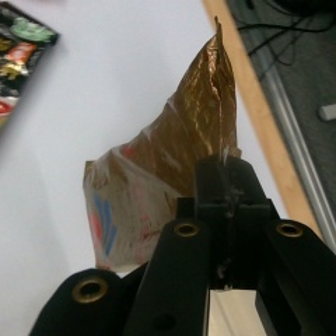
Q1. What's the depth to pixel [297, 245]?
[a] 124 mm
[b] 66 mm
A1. b

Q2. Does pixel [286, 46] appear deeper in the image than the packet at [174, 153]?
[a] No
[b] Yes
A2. b

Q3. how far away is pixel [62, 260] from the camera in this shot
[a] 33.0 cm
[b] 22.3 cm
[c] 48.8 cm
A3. a

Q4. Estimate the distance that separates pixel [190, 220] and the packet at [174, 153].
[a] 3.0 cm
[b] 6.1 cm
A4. b

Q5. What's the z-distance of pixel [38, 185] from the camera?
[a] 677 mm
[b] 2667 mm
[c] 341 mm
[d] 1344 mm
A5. c

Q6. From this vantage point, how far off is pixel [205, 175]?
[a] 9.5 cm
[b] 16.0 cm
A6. a

